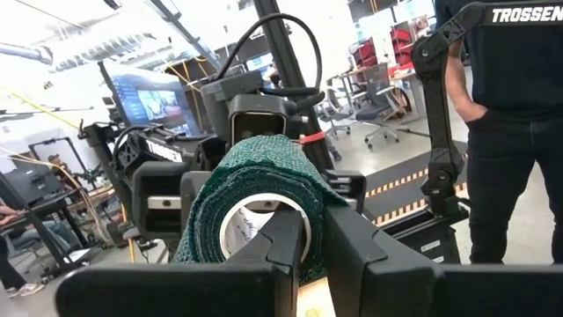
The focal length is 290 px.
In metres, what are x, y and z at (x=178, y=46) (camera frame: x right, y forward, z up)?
(-1.721, 4.610, 1.871)

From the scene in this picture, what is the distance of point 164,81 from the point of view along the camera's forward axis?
4.184 feet

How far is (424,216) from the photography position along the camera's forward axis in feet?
2.31

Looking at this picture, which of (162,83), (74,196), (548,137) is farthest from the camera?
(74,196)

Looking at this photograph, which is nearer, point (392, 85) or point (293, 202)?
point (293, 202)

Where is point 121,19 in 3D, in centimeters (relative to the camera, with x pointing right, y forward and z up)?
(-221.0, 384.3, 192.8)

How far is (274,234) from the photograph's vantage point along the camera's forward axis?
7.2cm

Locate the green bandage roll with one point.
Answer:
(259, 211)

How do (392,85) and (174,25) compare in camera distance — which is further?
(392,85)

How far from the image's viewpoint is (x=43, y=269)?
143.38 inches

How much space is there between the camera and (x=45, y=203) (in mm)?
3563

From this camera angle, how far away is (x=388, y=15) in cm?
486.3

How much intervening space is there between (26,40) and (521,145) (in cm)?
491.3

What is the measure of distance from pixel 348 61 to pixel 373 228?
544.2cm

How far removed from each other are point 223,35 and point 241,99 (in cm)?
505.9

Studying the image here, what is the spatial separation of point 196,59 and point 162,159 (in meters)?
5.00

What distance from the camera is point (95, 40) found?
3818 millimetres

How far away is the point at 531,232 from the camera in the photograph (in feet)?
5.76
